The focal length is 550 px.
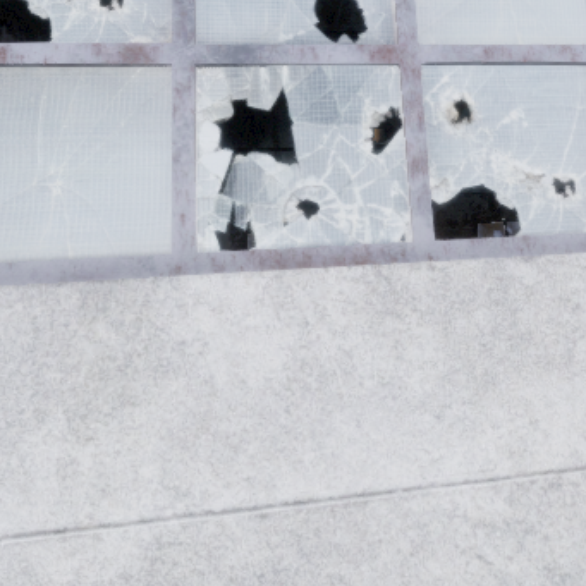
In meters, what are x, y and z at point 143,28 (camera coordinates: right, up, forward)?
(-2.02, 3.62, 7.32)

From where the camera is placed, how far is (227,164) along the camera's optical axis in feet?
49.0

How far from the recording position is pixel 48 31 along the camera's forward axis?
22.0 ft

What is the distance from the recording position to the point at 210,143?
13406 mm

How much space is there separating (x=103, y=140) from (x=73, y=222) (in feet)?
5.90

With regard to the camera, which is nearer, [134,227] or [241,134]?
[134,227]

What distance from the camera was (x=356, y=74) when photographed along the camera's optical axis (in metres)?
9.52

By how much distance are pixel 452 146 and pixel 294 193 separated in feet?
19.3

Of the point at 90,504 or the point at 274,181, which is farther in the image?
the point at 274,181

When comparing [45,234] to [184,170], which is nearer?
[184,170]

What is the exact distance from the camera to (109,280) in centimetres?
250

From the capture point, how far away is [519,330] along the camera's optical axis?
248 centimetres

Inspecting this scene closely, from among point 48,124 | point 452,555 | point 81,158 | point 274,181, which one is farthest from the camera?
point 274,181

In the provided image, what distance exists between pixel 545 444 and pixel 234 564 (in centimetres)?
140

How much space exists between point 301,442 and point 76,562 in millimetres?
949

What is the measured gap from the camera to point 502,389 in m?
2.49

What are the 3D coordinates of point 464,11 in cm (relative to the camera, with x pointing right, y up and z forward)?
(229, 376, 659)

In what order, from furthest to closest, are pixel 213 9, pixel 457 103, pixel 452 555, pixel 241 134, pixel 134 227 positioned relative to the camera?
pixel 241 134 → pixel 457 103 → pixel 134 227 → pixel 213 9 → pixel 452 555

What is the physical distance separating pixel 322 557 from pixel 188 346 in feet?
3.36

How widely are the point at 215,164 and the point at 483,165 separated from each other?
7.88 metres

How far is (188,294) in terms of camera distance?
2500mm

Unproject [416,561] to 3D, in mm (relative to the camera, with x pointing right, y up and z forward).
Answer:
(540, -1094, 2493)

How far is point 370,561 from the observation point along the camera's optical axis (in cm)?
249
